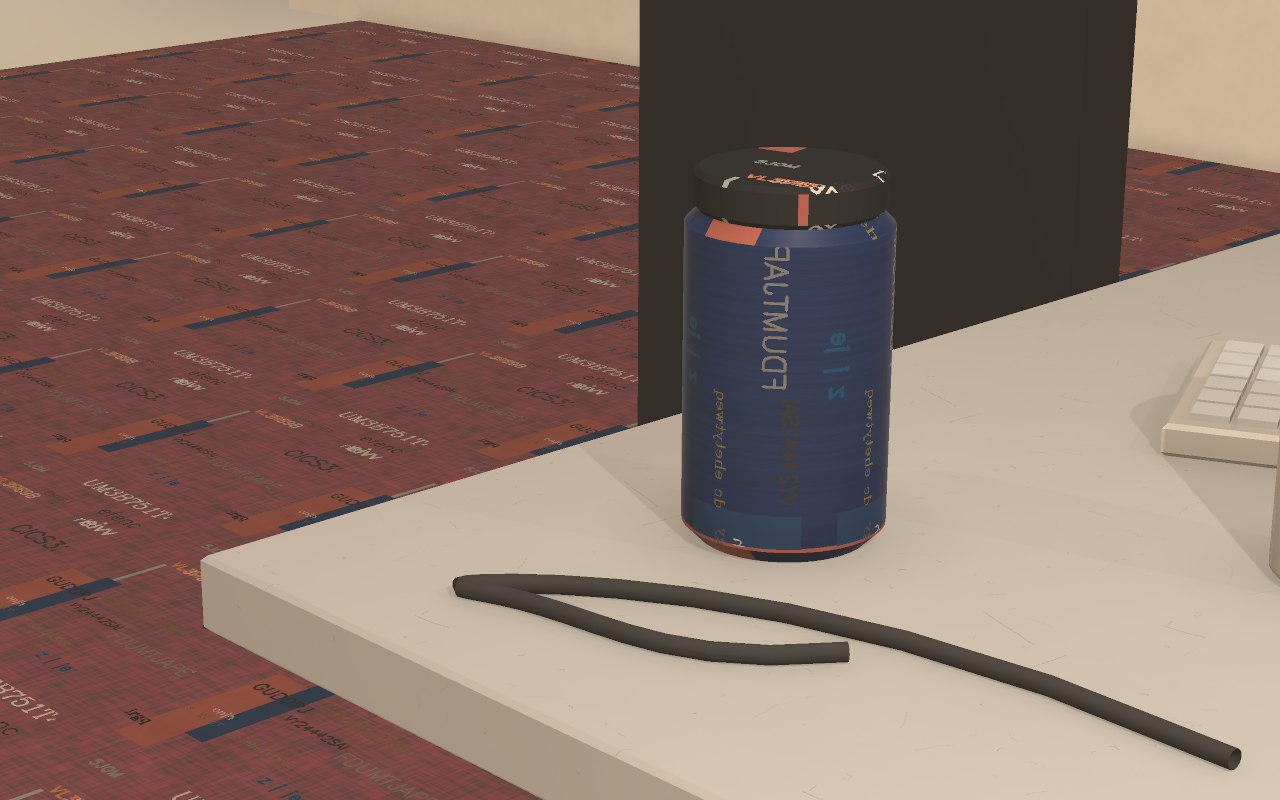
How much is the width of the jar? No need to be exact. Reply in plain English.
I'd put it at 7 centimetres.
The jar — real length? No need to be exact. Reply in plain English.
close to 15 centimetres
